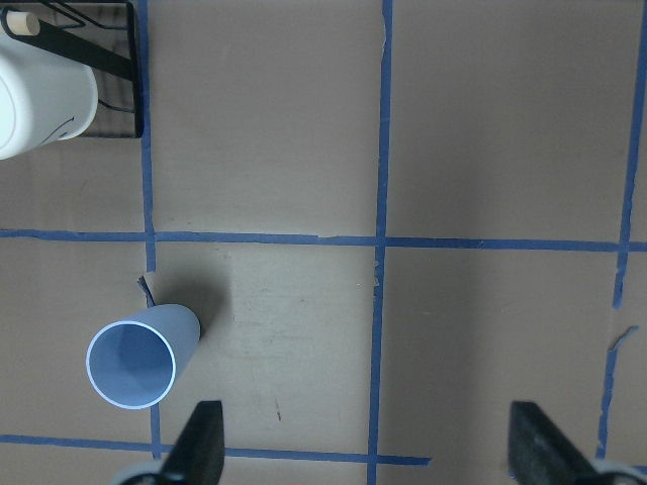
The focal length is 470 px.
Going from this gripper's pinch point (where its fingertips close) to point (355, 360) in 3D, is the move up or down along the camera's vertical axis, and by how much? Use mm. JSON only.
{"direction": "down", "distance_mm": 65}

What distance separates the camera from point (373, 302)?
485 millimetres

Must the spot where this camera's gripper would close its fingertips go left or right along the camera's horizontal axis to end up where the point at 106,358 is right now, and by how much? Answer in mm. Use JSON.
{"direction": "left", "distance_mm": 212}

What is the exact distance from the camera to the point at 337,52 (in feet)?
1.491

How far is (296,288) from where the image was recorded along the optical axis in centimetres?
48.8

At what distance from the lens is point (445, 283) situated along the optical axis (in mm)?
479

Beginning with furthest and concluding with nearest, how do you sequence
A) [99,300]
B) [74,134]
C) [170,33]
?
[99,300] → [170,33] → [74,134]

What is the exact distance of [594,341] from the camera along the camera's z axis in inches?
18.80

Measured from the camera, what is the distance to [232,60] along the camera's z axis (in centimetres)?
46.1

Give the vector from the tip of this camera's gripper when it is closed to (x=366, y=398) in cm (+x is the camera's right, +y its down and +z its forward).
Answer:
(3.0, 10.7, 34.0)

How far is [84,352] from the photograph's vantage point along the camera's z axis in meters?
0.512

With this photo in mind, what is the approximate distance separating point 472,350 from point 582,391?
12.2cm

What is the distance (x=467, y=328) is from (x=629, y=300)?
16.2 cm

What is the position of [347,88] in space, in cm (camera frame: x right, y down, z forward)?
(2.1, -15.3, 45.9)

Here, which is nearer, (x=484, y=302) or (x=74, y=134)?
(x=74, y=134)

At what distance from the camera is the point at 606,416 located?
48.7 cm

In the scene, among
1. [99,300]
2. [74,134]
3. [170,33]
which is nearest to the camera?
[74,134]

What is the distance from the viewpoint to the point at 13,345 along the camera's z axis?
51.5cm

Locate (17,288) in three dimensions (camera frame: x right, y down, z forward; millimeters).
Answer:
(-334, 48, 506)

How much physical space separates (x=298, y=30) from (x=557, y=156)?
0.279 metres

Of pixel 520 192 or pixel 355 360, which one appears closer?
pixel 520 192

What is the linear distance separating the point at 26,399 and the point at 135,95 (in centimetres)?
35.8

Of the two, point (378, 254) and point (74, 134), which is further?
point (378, 254)

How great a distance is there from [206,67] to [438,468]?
48.3 centimetres

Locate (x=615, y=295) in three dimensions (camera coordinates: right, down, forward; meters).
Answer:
(0.290, 0.051, 0.470)

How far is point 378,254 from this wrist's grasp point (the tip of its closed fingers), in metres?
0.324

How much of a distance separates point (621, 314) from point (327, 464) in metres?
0.344
